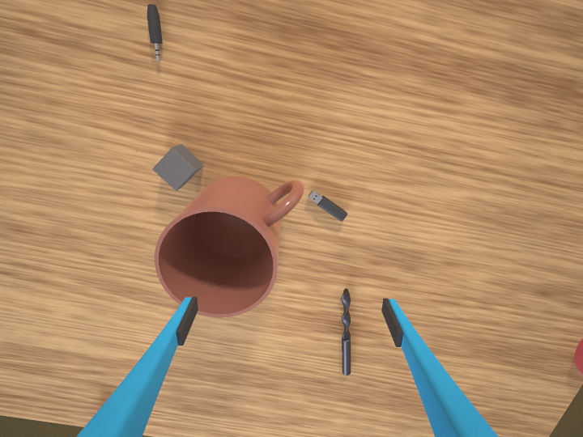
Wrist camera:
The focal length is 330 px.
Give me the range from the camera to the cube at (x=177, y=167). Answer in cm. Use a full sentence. The cube at (x=177, y=167) has a depth from the camera of 29.0 centimeters.
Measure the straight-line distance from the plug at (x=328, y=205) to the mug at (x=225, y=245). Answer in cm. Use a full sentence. Going straight from the plug at (x=328, y=205) to the mug at (x=225, y=245) covers 11.5 centimeters.
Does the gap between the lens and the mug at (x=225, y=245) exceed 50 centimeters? No.
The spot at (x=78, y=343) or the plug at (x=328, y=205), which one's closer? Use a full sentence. Between the plug at (x=328, y=205) and the spot at (x=78, y=343), the one more in the foreground is the plug at (x=328, y=205).
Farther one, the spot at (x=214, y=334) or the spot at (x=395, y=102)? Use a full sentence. Looking at the spot at (x=214, y=334) and the spot at (x=395, y=102), the one further back is the spot at (x=214, y=334).
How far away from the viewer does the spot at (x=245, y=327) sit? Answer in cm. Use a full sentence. The range from the camera to the spot at (x=245, y=327) is 38.0 centimeters.
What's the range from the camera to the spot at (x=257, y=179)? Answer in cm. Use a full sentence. The distance from the camera to the spot at (x=257, y=179) is 32.2 centimeters.
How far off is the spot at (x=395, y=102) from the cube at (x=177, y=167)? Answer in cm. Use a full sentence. The spot at (x=395, y=102) lies at a distance from the cube at (x=177, y=167) of about 20.6 centimeters.
